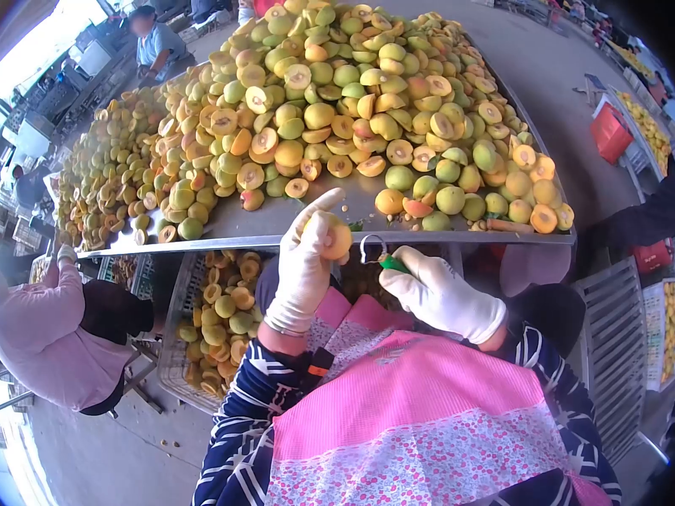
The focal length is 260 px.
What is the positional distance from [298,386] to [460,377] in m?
0.220

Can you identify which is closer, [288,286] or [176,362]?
[288,286]

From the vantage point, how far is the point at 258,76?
19.67 inches

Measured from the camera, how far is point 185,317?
2.516 ft

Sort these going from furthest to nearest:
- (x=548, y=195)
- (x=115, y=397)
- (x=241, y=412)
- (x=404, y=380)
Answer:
(x=115, y=397) > (x=548, y=195) > (x=241, y=412) > (x=404, y=380)

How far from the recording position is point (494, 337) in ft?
0.807

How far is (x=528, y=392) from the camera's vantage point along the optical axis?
185mm

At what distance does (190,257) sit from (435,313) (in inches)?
30.19

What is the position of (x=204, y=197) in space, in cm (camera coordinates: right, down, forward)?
(-34.6, -14.9, 60.5)

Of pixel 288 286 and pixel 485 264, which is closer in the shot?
pixel 288 286

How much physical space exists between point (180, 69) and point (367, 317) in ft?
7.221

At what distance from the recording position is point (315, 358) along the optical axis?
0.352 metres

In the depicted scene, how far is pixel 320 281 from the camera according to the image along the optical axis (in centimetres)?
33.1

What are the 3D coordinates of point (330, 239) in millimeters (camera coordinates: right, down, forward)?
(-9, -17, 322)

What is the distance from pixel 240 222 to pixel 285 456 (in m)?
0.547

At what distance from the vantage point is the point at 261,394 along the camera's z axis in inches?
11.93

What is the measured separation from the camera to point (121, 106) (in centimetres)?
71.8

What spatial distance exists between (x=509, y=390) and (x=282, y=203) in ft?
1.891

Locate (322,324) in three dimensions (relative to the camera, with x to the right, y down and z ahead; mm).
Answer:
(-28, 130, 463)

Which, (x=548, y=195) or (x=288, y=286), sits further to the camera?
(x=548, y=195)

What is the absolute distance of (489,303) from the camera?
26.2 centimetres

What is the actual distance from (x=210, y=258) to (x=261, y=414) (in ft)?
2.072

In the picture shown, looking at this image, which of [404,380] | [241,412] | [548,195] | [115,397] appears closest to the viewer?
[404,380]
